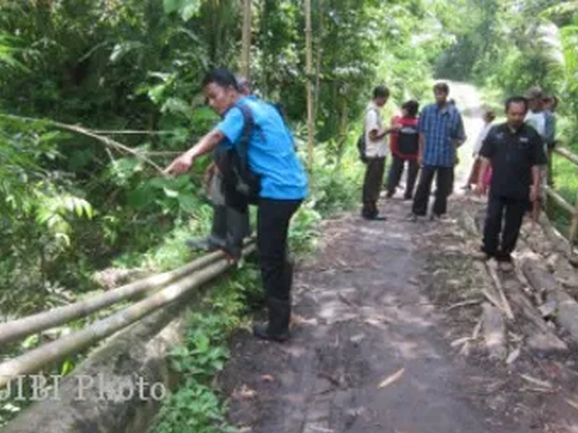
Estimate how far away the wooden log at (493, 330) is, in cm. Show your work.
Edges: (492, 305), (495, 357)
True span ≈ 38.4 cm
Apparent span = √((495 - 492)² + (357 - 305)²) = 52 px
Focal length ≈ 650 px
Distance from the camera = focal length · true span / apparent span = 650 · 38.4 / 52 = 480.0 cm
